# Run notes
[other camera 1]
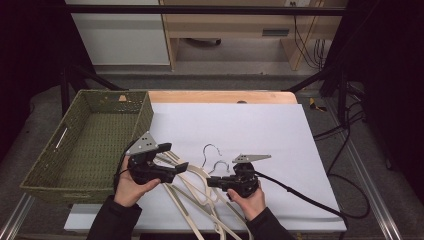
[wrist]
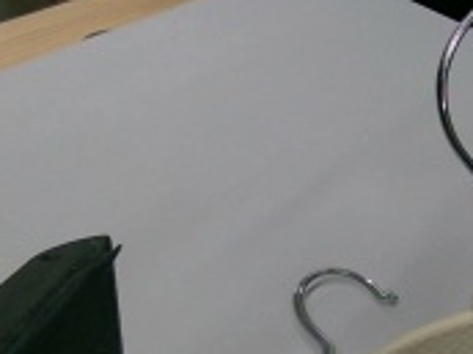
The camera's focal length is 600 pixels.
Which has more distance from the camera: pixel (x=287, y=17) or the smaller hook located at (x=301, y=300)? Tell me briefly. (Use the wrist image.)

Pixel (x=287, y=17) is farther.

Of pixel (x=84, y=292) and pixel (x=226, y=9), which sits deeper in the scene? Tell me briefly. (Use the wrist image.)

Pixel (x=226, y=9) is more distant.

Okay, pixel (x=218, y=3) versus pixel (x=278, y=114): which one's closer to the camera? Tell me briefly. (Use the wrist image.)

Pixel (x=278, y=114) is in front.

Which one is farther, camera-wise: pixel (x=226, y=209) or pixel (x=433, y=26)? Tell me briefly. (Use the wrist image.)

Pixel (x=433, y=26), I'd say.

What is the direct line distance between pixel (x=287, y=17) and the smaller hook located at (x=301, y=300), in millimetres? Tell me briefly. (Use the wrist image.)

About 312 mm apart.

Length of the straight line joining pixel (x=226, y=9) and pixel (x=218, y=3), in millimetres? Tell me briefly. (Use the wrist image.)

I get 13 mm.

